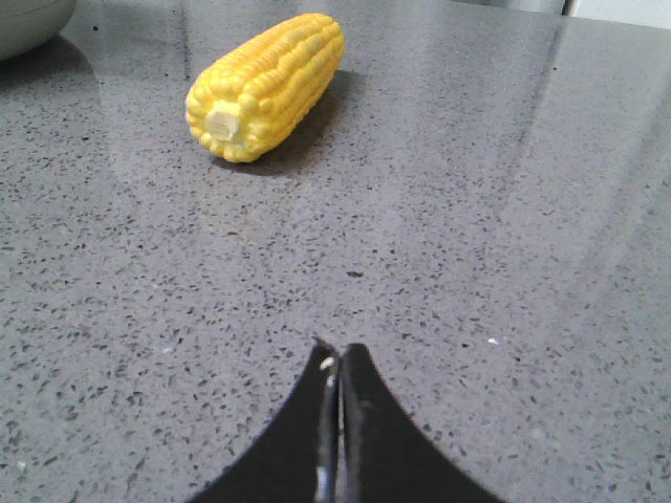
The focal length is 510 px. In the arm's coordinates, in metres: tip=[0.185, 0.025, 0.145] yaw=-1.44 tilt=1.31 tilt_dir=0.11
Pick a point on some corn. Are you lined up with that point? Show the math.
Corn: at (247, 100)
Spot straight below the gripper: (332, 469)
Offset right in the image ~ -0.039 m
Offset up in the image ~ 0.146 m
Image right, in the arm's axes = (cos(yaw), sin(yaw)) = (cos(-1.44), sin(-1.44)) = (0.130, -0.991)
Image up, in the arm's axes = (-sin(yaw), cos(yaw)) = (0.991, 0.130)
Move = offset right * image right + offset up * image up = -0.039 * (0.130, -0.991) + 0.146 * (0.991, 0.130) = (0.140, 0.058) m
Target = tip + move = (0.185, 0.025) + (0.140, 0.058) = (0.325, 0.083) m
Distance to move = sqrt(0.140**2 + 0.058**2) = 0.152 m
Lined up (within 0.02 m)? 0.152 >= 0.02, so no
